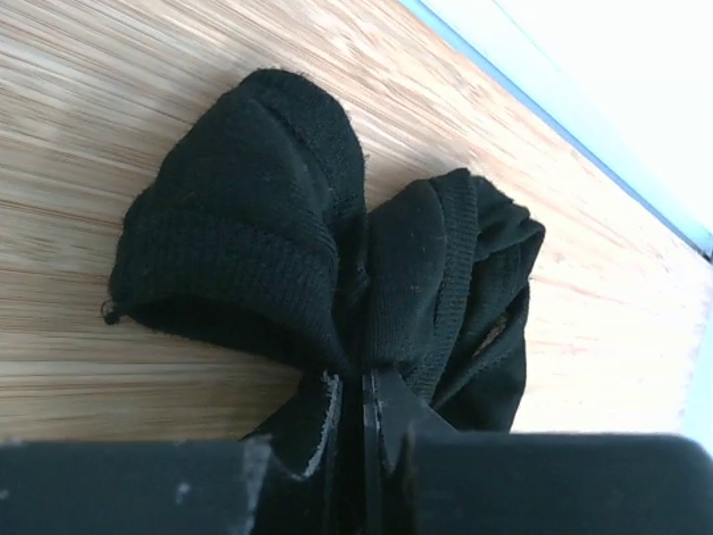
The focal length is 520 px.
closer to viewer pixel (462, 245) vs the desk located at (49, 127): the desk located at (49, 127)
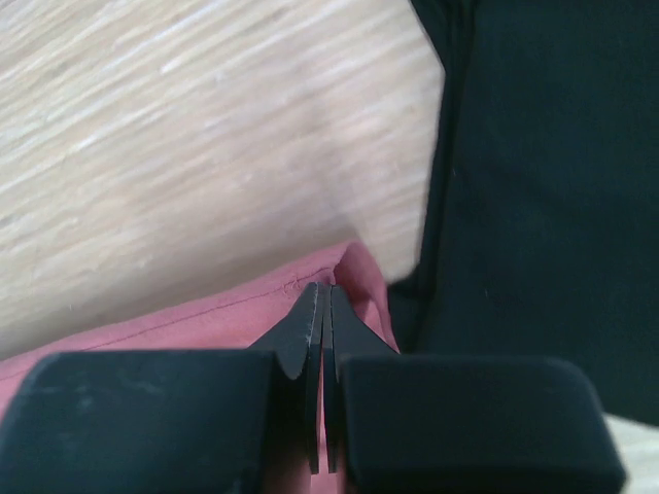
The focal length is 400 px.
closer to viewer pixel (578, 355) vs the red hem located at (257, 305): pixel (578, 355)
